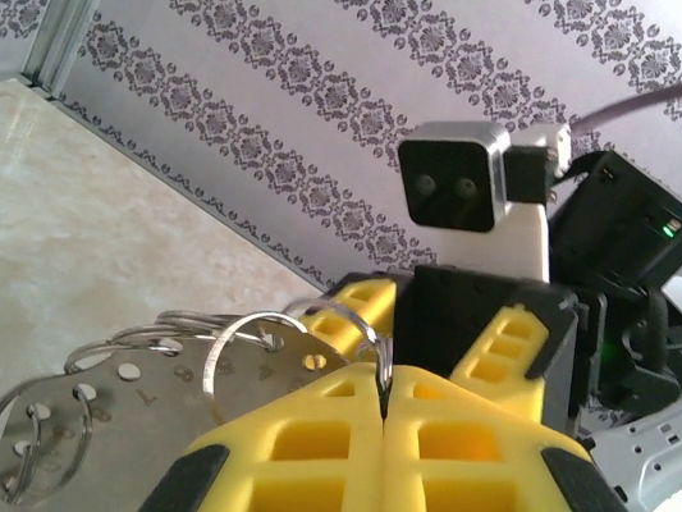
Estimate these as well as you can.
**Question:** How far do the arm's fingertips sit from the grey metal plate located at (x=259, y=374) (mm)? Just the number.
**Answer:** 30

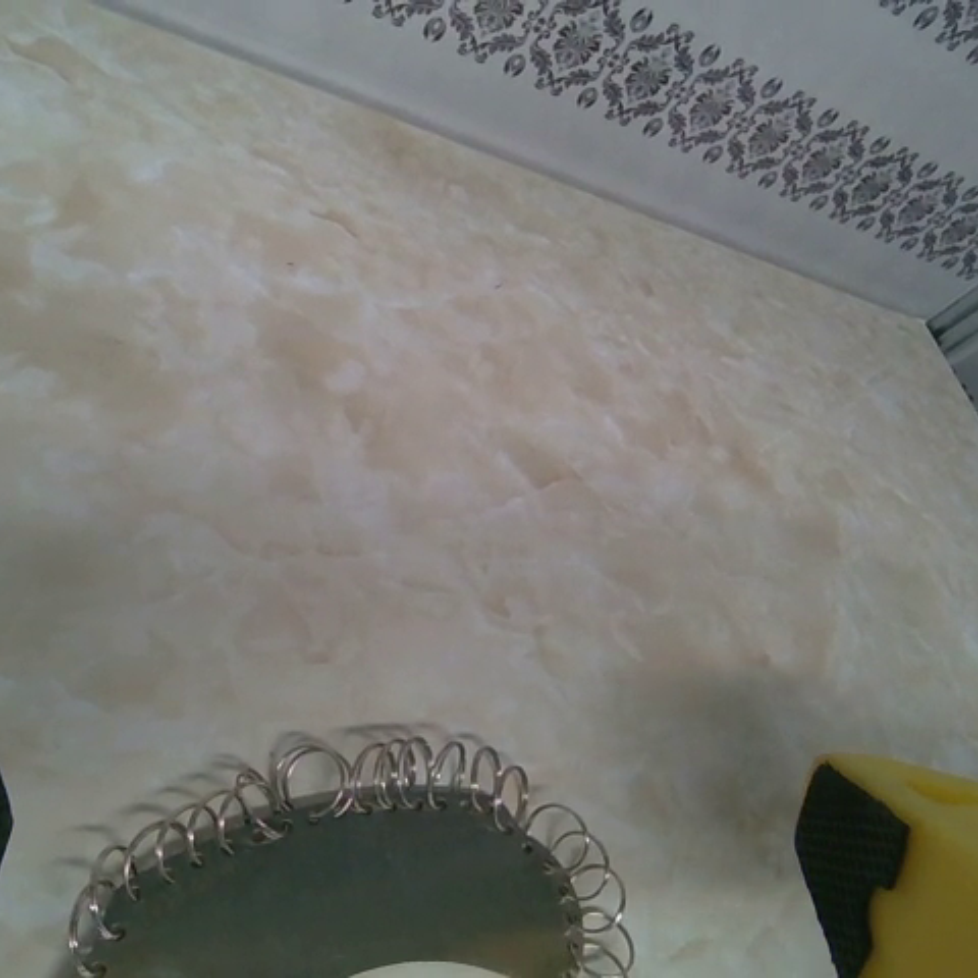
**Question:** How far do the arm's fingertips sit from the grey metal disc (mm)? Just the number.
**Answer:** 181

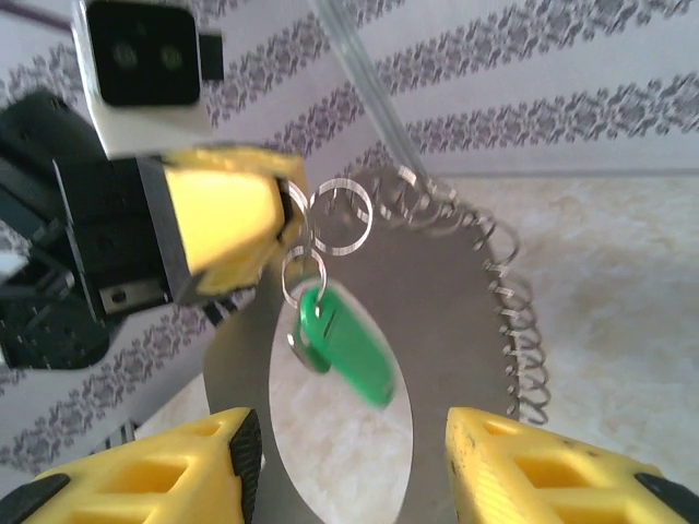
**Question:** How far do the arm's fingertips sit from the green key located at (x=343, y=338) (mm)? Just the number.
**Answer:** 41

